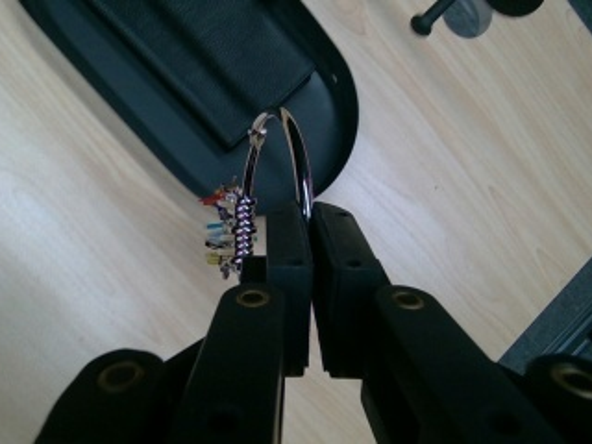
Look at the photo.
point (134, 39) depth estimate: 29.1 cm
estimated depth of the small grey disc near (468, 17): 35.7 cm
point (265, 204) observed depth: 31.4 cm
nearest pick (point (576, 324), point (348, 74)): point (348, 74)
point (398, 311) range from camera: 7.2 cm
point (115, 243) depth value: 29.3 cm
